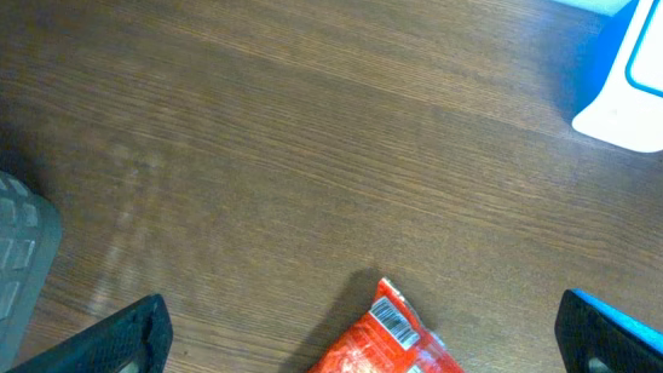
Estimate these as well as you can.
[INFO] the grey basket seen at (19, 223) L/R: Left.
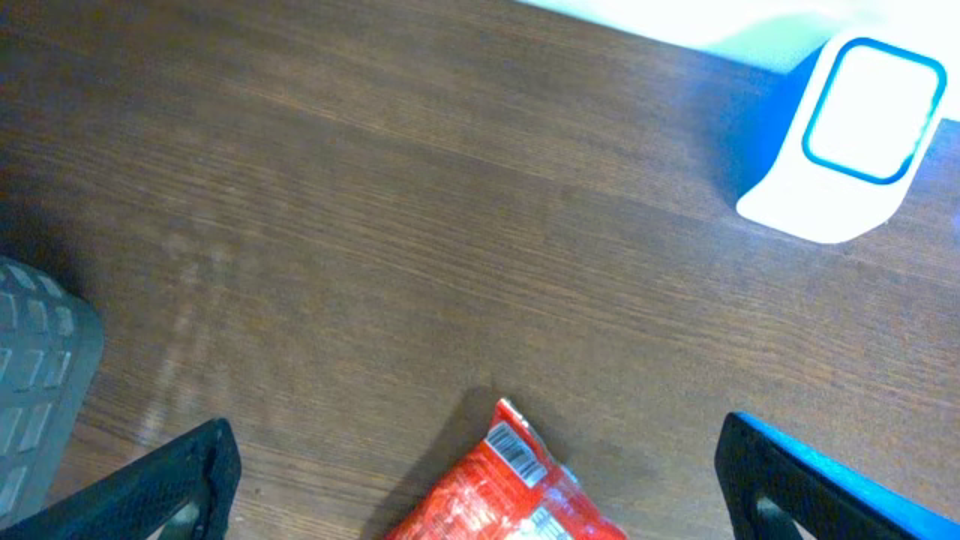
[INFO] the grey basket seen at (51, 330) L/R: Left.
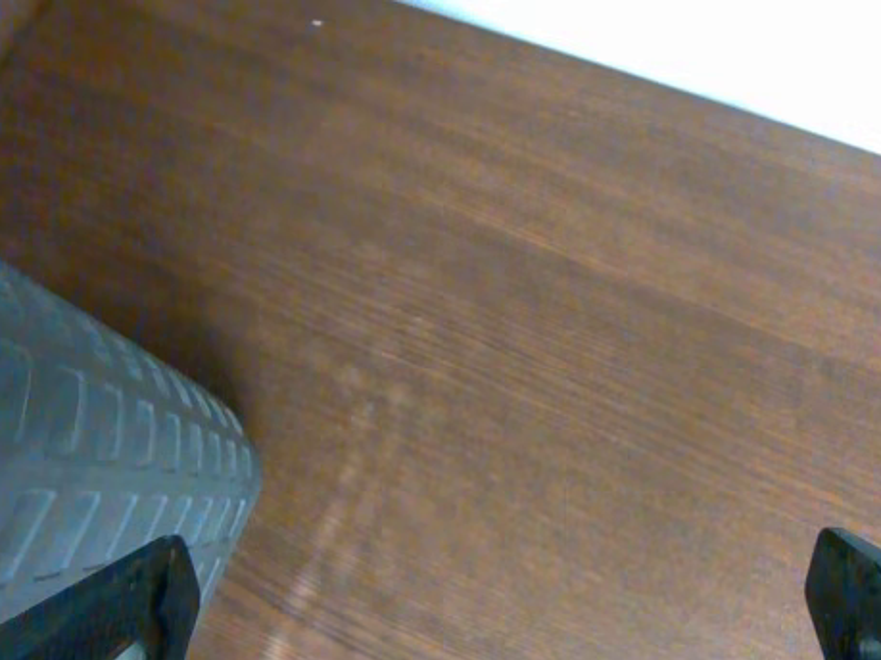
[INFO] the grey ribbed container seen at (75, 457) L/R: Left.
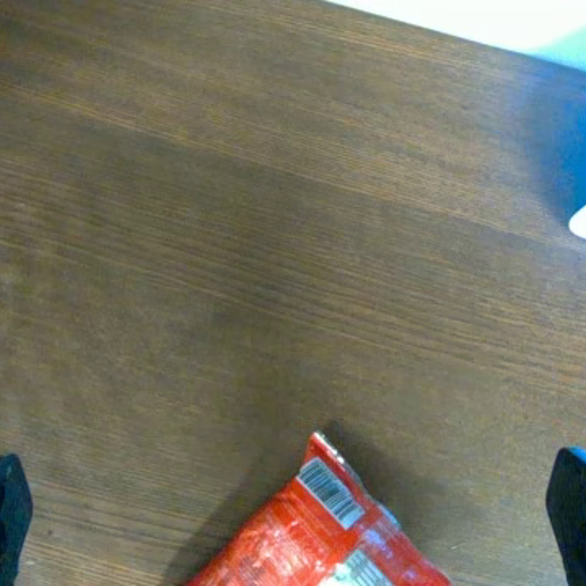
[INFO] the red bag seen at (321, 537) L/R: Right.
